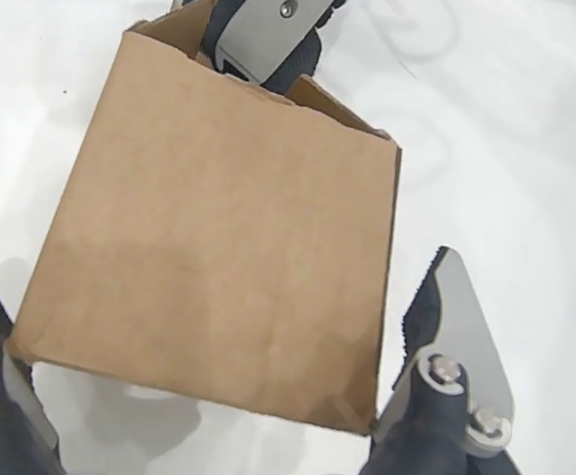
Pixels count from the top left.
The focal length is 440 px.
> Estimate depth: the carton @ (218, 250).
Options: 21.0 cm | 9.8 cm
9.8 cm
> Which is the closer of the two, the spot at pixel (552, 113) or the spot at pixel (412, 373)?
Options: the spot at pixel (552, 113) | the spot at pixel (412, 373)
the spot at pixel (412, 373)
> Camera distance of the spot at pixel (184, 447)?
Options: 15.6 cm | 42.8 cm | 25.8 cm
15.6 cm
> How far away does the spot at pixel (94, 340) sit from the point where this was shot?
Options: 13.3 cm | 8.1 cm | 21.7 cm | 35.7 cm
8.1 cm
